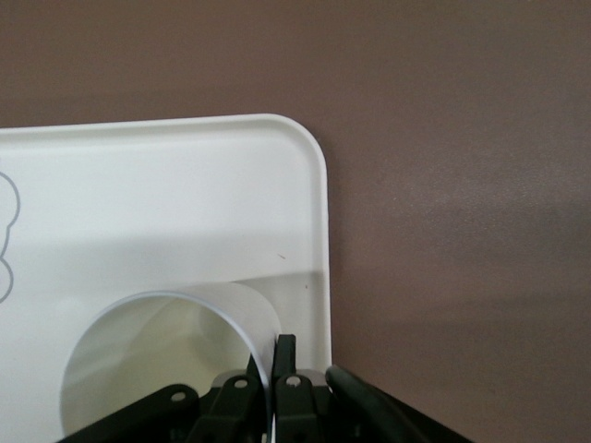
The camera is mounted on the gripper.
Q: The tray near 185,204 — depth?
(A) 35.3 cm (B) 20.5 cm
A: (B)
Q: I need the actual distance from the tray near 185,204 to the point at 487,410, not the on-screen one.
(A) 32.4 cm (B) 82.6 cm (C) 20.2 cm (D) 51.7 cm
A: (C)
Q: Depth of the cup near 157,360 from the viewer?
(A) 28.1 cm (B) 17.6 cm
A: (B)
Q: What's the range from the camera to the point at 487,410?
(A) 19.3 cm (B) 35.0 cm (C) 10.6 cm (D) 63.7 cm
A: (A)
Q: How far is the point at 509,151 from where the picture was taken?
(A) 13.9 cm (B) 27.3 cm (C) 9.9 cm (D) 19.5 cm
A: (D)
